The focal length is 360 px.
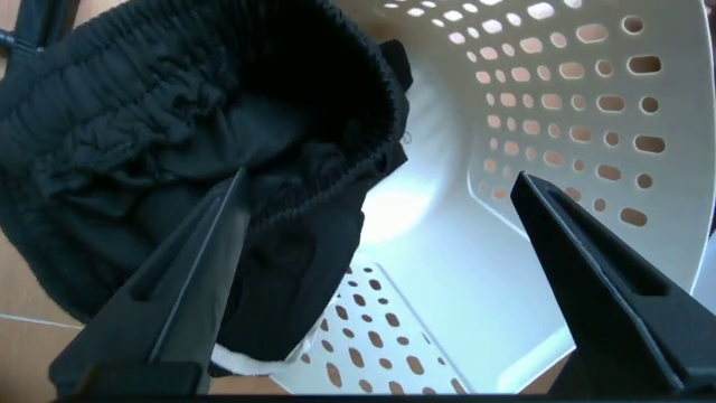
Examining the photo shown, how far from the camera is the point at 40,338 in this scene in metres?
0.491

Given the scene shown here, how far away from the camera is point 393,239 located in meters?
0.538

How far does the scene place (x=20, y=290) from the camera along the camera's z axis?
0.462 meters

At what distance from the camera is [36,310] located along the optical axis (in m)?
0.478
